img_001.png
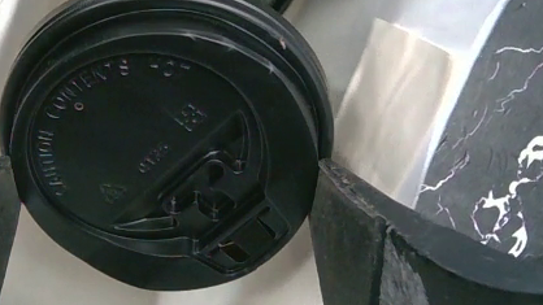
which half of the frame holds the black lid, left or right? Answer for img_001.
left
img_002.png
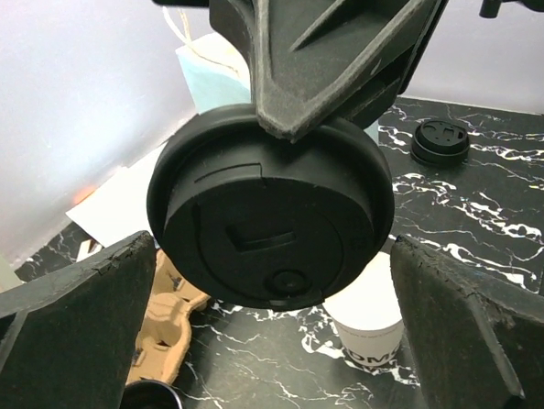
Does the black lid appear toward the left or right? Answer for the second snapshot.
right
